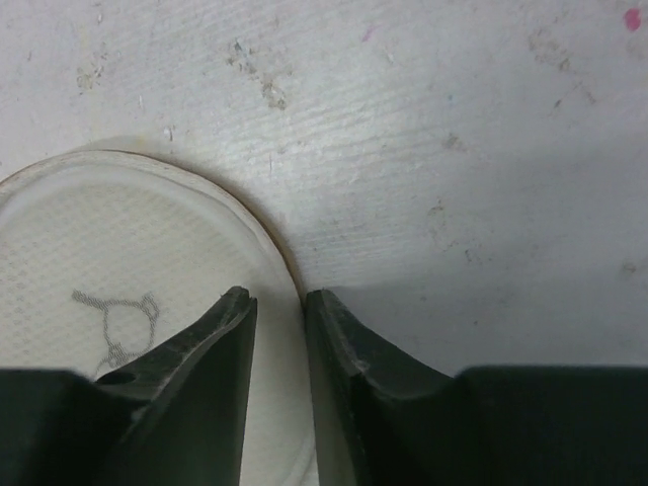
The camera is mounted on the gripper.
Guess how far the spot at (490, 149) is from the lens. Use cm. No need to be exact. 13 cm
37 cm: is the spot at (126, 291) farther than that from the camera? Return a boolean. false
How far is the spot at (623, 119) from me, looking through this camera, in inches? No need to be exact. 5 in
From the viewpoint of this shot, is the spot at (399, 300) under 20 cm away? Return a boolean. true
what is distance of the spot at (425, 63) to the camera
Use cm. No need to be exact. 13 cm
